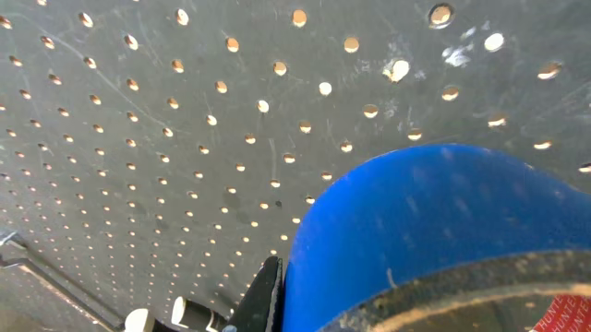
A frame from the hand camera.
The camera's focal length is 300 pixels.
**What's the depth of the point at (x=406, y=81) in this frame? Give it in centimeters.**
10.4 cm

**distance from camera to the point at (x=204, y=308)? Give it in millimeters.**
231 mm

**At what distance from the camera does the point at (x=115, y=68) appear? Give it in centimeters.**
13.2 cm

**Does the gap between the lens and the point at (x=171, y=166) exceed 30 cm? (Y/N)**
N

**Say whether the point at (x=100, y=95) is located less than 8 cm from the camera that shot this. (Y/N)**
N

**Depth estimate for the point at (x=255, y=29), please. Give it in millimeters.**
106 mm

